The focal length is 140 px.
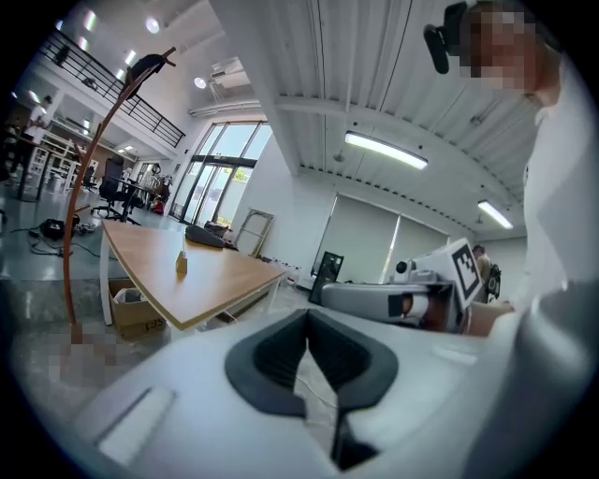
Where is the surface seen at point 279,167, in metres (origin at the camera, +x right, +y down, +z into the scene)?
(-0.596, -1.888, 3.457)

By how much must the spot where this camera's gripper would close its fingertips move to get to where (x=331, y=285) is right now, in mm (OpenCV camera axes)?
(21, -8, 23)

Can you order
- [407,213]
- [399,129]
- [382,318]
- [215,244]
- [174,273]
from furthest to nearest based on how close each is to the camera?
1. [407,213]
2. [399,129]
3. [215,244]
4. [174,273]
5. [382,318]

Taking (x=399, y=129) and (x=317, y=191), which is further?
(x=317, y=191)

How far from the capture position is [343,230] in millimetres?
3329

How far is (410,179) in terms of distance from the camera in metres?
2.298

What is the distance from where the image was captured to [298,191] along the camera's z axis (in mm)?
3374

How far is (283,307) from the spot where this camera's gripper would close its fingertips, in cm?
228.6

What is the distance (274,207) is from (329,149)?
1.806 metres

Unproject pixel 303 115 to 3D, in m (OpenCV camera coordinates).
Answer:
(0.024, -1.908, 1.760)

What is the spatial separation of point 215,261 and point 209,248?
0.299 m

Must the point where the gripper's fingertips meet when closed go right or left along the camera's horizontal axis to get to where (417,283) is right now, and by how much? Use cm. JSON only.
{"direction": "right", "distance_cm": 12.3}

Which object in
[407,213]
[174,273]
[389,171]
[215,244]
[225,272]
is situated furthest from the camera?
[407,213]

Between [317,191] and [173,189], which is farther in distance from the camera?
[173,189]

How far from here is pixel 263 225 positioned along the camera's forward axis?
3281mm

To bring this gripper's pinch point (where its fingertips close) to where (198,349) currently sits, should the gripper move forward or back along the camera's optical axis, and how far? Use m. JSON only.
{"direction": "back", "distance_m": 0.056}

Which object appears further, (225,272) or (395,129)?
(395,129)

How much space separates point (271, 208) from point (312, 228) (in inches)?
43.69

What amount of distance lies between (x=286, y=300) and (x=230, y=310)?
1.269 m

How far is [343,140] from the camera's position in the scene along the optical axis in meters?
2.060

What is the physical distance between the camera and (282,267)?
3.146 metres

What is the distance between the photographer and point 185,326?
9.67 inches

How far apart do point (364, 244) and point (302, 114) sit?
116.07 inches

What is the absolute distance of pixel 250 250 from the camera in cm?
320.7

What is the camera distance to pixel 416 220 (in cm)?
304.2

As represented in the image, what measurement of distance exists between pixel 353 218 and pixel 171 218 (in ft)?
19.664

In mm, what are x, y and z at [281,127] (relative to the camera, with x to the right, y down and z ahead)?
(-325, -1750, 1858)
